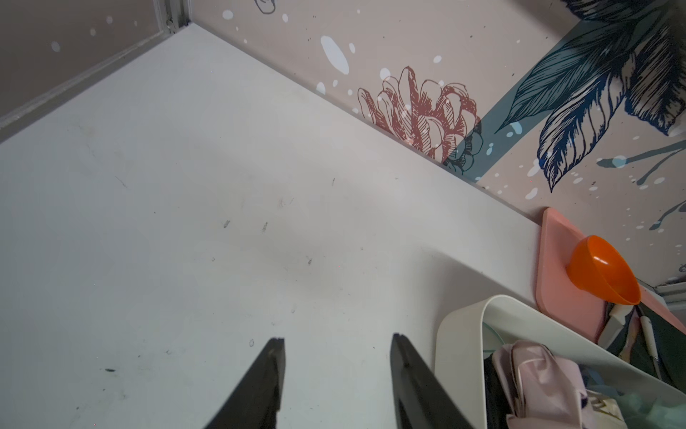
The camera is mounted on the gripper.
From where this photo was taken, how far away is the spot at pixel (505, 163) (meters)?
Depth: 0.482 meters.
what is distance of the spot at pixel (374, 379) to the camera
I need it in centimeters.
Roughly 24.6 centimeters from the viewpoint.
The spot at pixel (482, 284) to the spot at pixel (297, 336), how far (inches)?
They're about 11.2 inches apart.
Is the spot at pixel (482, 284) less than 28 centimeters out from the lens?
no
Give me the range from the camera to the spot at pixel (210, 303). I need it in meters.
0.223 meters.
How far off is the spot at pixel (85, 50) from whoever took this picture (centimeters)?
32.1 centimeters, roughly.
